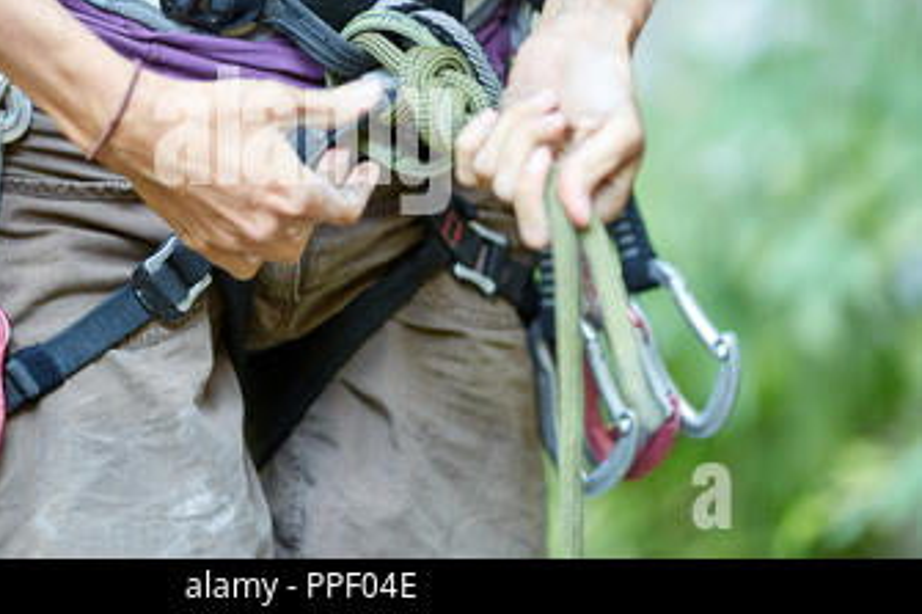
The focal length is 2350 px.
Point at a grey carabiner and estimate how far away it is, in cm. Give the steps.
Pixel: (615, 414)
Edges: (593, 326), (617, 480)
Apparent size = √((617 - 593)² + (480 - 326)²) = 156 px
Actual size ≈ 9.1 cm
Depth = focal length × actual size / apparent size = 2350 × 9.1 / 156 = 137.1 cm
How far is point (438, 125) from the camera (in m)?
1.165
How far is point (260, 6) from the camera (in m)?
1.196
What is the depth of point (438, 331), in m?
1.342
